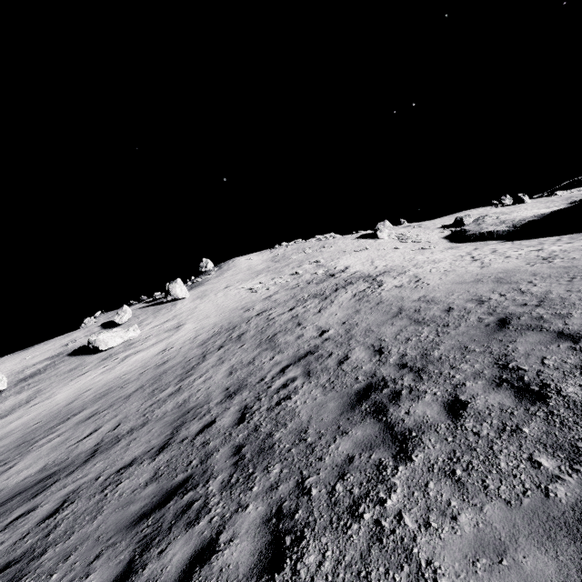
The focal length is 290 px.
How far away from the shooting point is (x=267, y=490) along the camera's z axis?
4.31 meters

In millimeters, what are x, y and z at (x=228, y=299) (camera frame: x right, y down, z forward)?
(-6342, 879, 29625)

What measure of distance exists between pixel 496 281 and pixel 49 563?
47.2 feet

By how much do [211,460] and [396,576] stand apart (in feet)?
13.9

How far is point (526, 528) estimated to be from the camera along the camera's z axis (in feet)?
8.48

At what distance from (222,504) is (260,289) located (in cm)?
2627

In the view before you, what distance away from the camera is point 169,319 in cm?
2723

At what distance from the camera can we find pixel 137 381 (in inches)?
572

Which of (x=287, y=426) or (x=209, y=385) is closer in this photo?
(x=287, y=426)

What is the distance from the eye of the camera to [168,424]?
28.5 feet

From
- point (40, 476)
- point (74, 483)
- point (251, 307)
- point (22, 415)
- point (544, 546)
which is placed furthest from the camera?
point (251, 307)

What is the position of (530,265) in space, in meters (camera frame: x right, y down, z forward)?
(10.50, -1.14, 12.75)

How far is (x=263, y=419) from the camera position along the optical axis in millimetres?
6801

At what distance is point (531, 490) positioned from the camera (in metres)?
2.90

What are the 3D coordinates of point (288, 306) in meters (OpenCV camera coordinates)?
(-0.15, 1.01, 19.58)

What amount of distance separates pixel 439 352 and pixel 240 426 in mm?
5038

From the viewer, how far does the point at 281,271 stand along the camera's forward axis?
126 feet

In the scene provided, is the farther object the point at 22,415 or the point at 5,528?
the point at 22,415

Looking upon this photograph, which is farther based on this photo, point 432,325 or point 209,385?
point 209,385

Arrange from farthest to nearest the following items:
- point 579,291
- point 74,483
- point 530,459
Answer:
point 579,291 → point 74,483 → point 530,459

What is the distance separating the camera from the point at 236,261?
57438 millimetres

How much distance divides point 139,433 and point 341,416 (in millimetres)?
6677

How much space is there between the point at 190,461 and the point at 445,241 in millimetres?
43536
